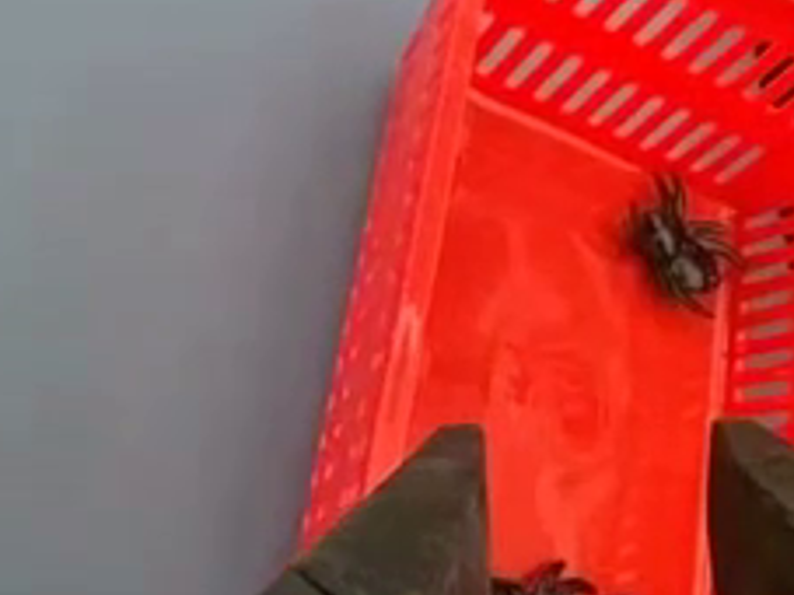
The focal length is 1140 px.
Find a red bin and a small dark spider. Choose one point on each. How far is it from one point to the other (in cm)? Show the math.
Red bin: pixel (624, 57), depth ≈ 22.8 cm
Small dark spider: pixel (676, 243), depth ≈ 24.9 cm
Gap in the image plane ≈ 3.9 cm
Depth gap = 24.9 - 22.8 = 2.1 cm
Distance = √(gap in the image plane² + depth gap²) = √(3.9² + 2.1²) = 4.4 cm
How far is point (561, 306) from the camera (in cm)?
23.7
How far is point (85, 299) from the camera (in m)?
0.189
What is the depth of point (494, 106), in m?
0.239
